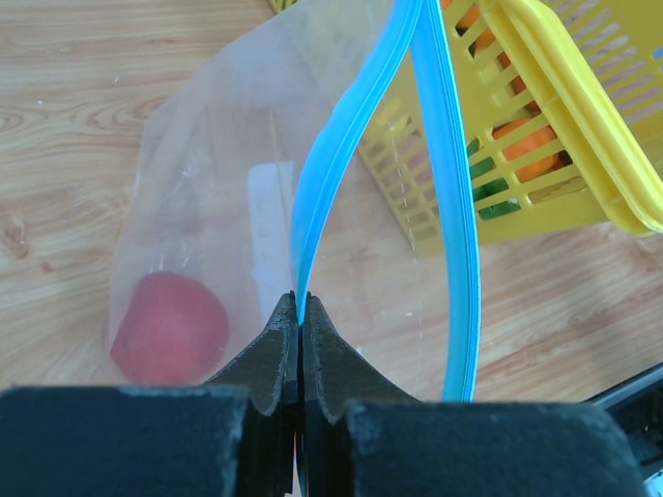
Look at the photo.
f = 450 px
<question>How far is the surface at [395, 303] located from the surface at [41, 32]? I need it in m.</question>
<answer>Approx. 0.390 m.</answer>
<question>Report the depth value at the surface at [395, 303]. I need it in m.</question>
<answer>Approx. 0.417 m.</answer>
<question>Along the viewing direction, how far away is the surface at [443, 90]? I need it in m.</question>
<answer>Approx. 0.141 m.</answer>
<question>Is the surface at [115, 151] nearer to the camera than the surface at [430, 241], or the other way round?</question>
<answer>The surface at [115, 151].</answer>
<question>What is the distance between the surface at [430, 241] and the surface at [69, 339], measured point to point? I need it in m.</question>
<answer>Approx. 0.325 m.</answer>
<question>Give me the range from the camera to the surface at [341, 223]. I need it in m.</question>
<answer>Approx. 0.419 m.</answer>
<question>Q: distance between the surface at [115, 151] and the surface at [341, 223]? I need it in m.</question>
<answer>Approx. 0.205 m.</answer>
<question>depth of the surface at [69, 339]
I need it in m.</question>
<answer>Approx. 0.320 m.</answer>
